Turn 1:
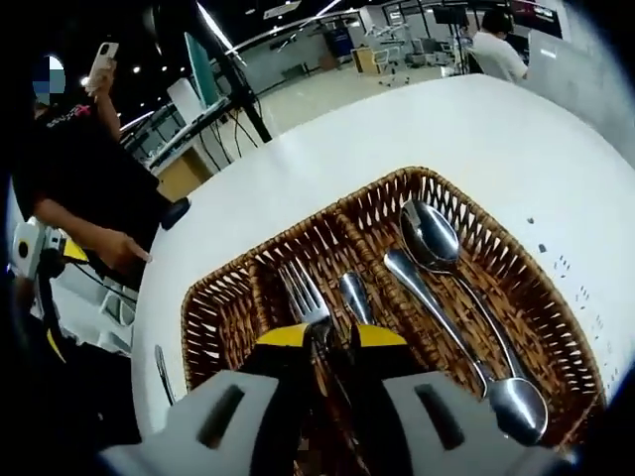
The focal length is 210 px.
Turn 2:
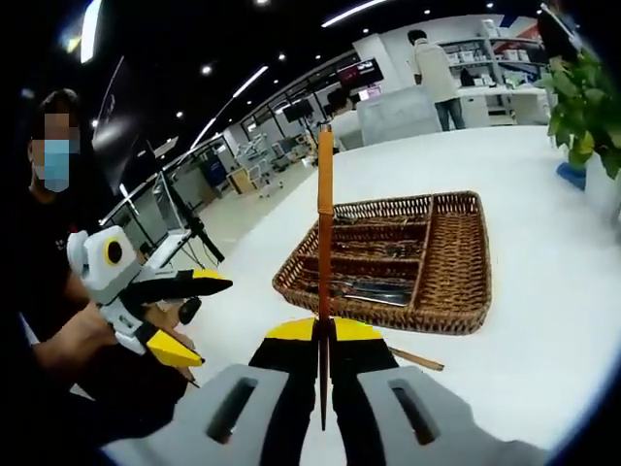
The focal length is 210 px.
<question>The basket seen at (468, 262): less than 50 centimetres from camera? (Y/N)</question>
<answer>Y</answer>
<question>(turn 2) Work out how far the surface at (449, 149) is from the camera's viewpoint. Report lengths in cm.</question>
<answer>~60.6 centimetres</answer>
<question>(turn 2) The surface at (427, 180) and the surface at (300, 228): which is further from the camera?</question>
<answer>the surface at (300, 228)</answer>
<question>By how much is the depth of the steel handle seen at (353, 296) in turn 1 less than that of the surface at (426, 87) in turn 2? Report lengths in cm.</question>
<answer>59.9 centimetres</answer>
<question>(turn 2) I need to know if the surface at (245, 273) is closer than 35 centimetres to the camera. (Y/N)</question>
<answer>N</answer>
